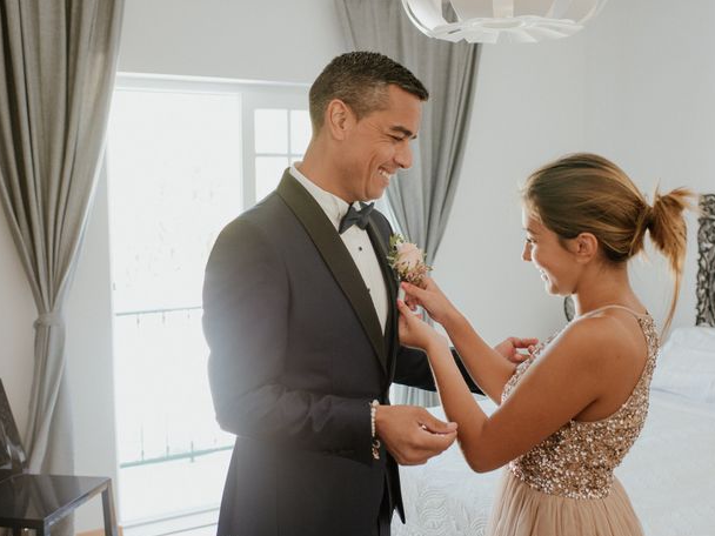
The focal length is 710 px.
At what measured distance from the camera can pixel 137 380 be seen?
4990mm

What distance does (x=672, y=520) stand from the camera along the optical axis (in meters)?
2.14

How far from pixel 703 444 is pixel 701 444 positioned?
10 mm

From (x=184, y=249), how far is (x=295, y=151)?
1.59 m

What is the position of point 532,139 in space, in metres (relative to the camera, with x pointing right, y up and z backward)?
(1.08, 0.80, -4.43)

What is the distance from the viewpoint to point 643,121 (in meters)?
4.30

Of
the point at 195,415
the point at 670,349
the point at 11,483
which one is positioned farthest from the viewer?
the point at 195,415

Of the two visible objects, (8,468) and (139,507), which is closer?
(8,468)

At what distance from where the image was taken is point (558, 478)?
159 centimetres

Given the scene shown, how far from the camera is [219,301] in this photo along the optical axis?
1.37 meters

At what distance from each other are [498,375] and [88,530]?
2404 millimetres

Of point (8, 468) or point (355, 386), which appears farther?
point (8, 468)

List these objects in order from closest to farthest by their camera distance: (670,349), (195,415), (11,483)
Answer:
(11,483) → (670,349) → (195,415)

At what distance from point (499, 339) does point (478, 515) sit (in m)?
2.23

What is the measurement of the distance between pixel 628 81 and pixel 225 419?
3822mm

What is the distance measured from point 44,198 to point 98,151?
304mm

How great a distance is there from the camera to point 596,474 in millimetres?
1581

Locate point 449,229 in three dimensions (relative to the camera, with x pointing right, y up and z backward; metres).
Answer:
(0.54, 0.23, -4.21)

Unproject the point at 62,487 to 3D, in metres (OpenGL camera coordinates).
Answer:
(-1.11, -0.82, -2.67)

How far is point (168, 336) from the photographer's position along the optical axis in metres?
5.07

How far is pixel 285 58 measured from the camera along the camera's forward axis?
358 centimetres

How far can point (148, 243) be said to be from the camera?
4999 millimetres
